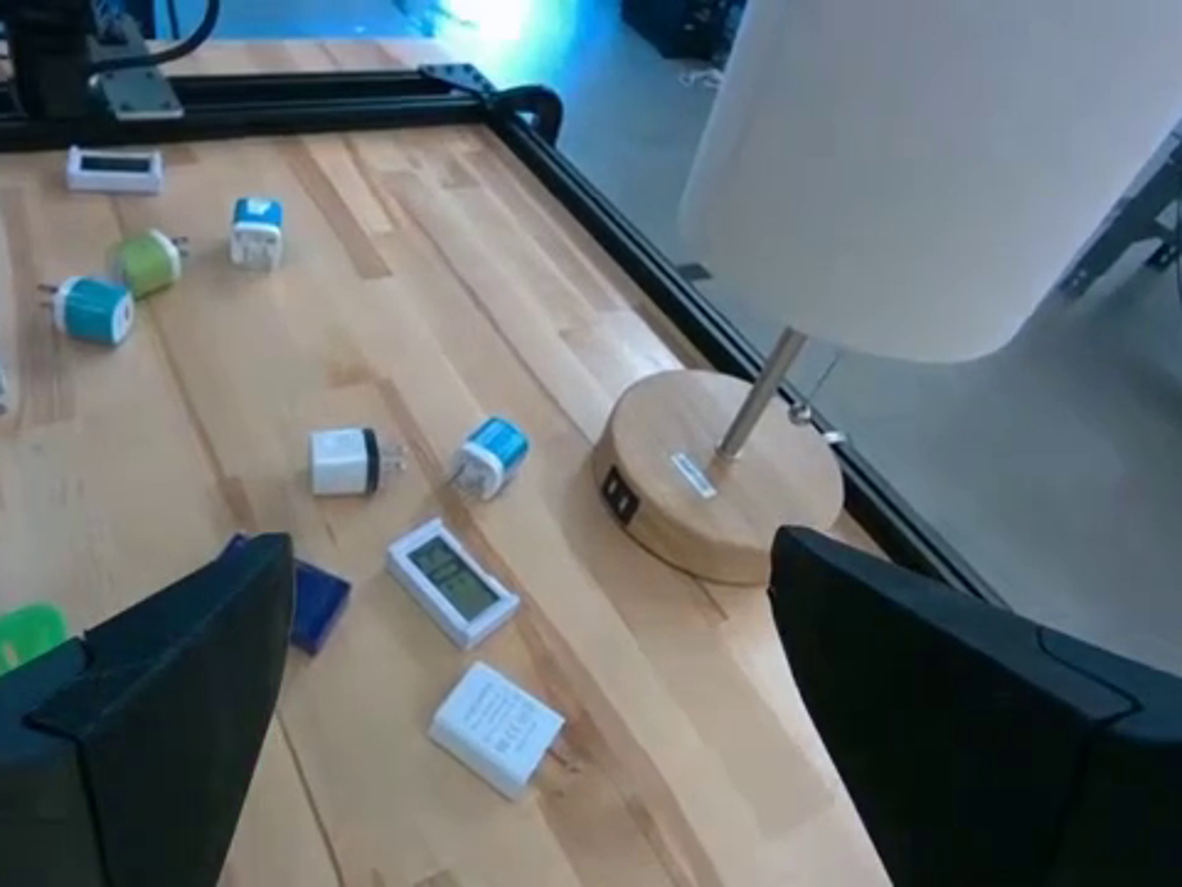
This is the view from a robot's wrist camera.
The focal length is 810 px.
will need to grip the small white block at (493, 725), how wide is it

4.5 centimetres

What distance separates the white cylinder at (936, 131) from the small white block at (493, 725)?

27.2 centimetres

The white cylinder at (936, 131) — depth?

25.7 centimetres

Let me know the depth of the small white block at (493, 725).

33.6 centimetres

